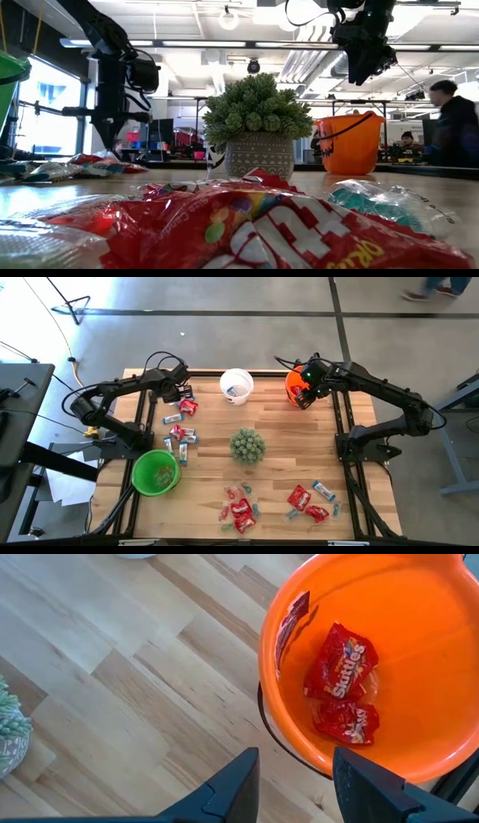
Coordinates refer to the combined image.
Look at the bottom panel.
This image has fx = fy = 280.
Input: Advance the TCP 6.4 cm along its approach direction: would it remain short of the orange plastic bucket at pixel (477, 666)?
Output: yes
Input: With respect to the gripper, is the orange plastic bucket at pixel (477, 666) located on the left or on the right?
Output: right
